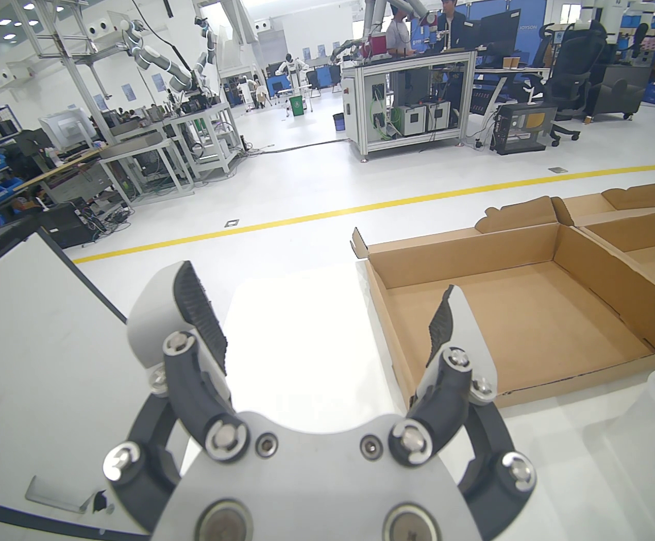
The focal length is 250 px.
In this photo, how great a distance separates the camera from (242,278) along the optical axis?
160.1cm

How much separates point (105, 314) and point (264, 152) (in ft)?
13.04

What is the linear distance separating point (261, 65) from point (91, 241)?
228.96 inches

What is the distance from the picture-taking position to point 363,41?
102.77 inches

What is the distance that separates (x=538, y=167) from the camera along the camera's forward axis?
2186 millimetres

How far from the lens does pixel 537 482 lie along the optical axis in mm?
202

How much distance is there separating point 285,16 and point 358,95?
4577 millimetres

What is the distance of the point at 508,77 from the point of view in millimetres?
2410

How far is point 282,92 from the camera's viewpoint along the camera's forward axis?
5.92 meters

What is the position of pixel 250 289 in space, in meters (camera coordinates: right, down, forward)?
(-0.148, 0.036, 0.466)

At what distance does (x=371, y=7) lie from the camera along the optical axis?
2531 mm

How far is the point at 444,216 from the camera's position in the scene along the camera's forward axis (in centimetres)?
180.3

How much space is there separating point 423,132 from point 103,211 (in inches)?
159.39

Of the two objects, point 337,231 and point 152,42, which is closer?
point 337,231

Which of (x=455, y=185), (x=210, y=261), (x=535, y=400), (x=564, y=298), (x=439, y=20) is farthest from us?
(x=439, y=20)

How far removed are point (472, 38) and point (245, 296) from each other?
3.56m

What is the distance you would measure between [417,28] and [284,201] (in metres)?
2.48

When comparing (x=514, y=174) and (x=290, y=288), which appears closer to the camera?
(x=290, y=288)

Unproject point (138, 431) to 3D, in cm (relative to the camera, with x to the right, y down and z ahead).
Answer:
(-5.6, 4.8, 6.7)

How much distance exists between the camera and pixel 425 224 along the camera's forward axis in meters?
1.77

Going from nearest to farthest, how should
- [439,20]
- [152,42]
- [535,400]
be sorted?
[535,400], [439,20], [152,42]

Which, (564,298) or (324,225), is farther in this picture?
(324,225)

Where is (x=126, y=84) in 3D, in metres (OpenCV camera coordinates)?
(-3.222, -2.989, 3.574)
